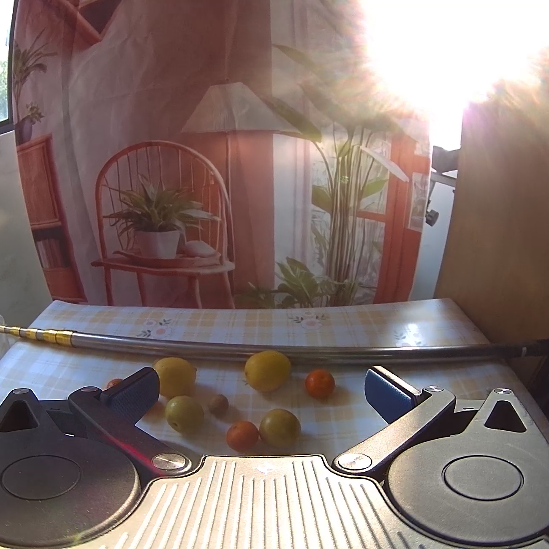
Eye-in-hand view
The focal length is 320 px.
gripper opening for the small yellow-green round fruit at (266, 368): 0.061 m
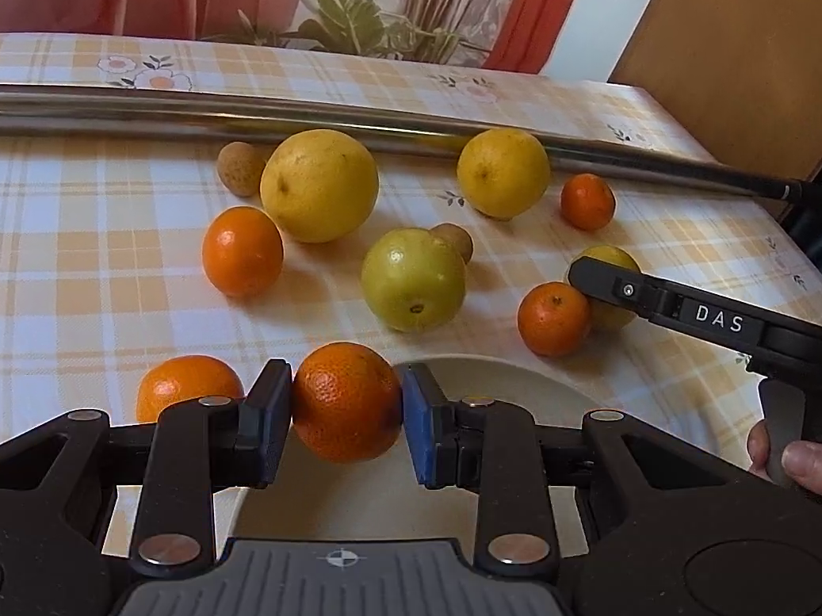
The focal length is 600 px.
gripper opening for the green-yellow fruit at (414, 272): 0.046 m
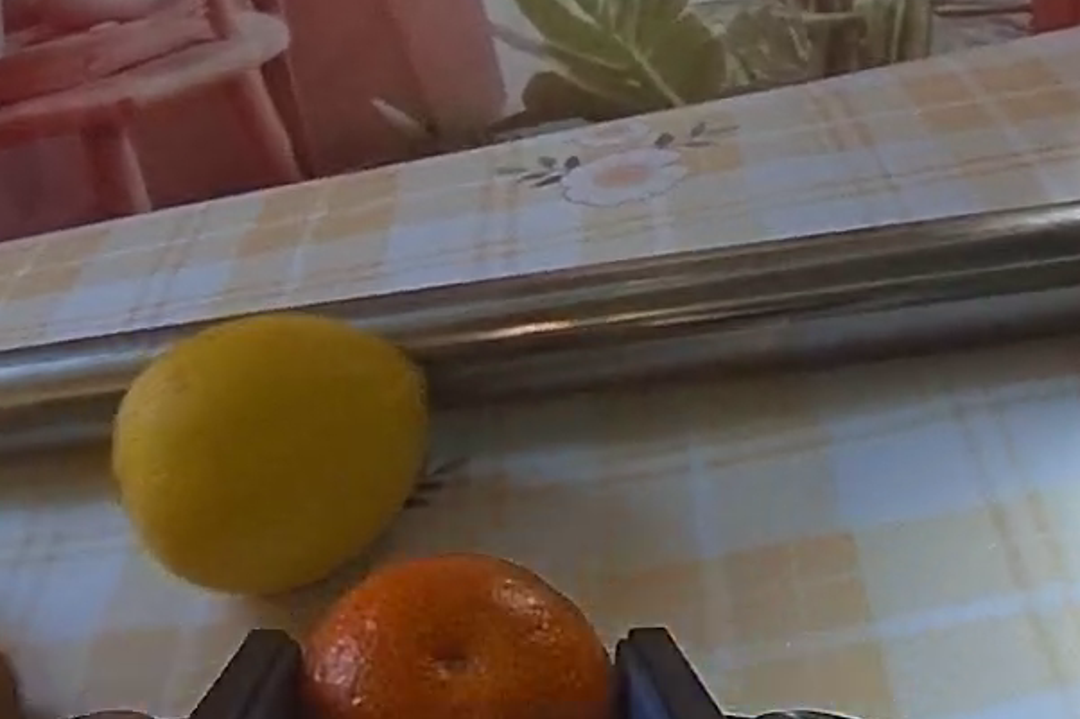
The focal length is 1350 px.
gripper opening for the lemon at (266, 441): 0.060 m
